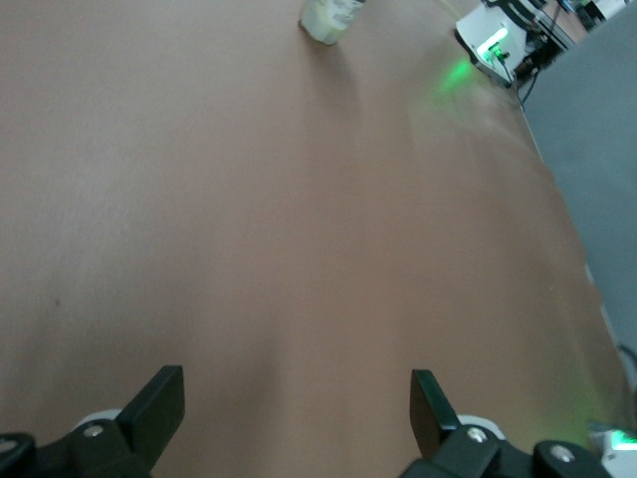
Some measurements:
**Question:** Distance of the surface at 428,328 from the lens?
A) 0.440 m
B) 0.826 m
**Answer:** A)

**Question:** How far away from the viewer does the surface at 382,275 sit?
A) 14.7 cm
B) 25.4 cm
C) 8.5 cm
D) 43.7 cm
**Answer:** D)

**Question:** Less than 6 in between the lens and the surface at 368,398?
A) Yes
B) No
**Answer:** B)

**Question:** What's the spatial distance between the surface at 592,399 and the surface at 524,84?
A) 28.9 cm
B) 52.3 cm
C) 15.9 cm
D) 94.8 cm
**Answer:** D)

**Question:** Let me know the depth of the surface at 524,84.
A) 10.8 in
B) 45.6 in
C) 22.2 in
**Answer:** B)

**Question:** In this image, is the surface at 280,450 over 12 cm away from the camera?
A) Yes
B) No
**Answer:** A)

